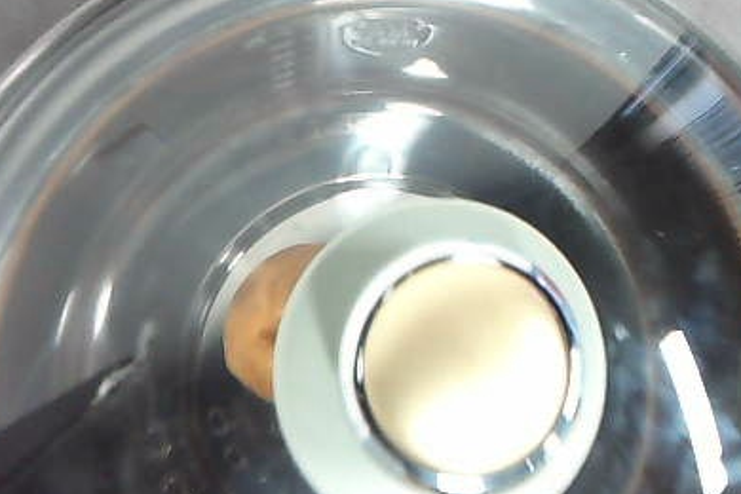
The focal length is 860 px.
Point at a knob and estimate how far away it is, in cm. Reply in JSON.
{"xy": [441, 371], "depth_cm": 15.8}
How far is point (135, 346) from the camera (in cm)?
26.8
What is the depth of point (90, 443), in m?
0.104
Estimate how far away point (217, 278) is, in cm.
28.4
